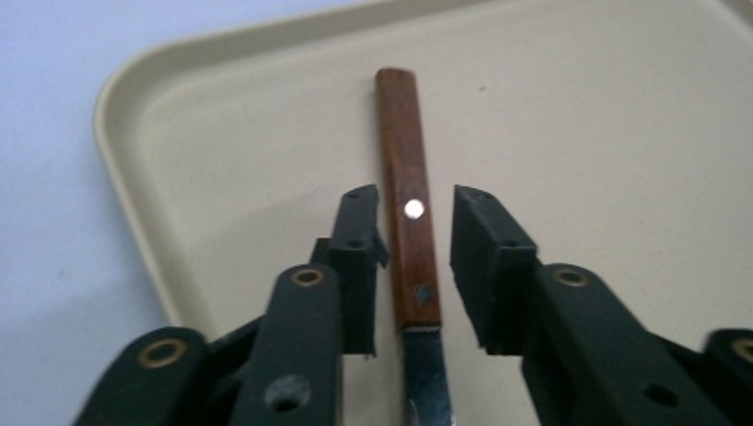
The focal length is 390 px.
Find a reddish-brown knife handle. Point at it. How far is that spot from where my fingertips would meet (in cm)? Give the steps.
Where the fingertips would meet: pixel (411, 220), depth ≈ 11.2 cm
Reddish-brown knife handle: pixel (411, 233), depth ≈ 11.4 cm
Forward = object depth - fingertip depth = 11.4 - 11.2 = 0.2 cm
Right of the fingertips ≈ 0.0 cm
Down from the fingertips ≈ 0.4 cm
Straight-line distance = √(forward² + right² + down²) = √(0.2² + 0.0² + 0.4²) = 0.4 cm
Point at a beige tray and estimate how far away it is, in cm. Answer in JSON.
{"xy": [586, 94], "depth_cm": 19.1}
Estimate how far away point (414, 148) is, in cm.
13.9
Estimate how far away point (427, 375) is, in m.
0.098
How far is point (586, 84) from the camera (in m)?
0.194
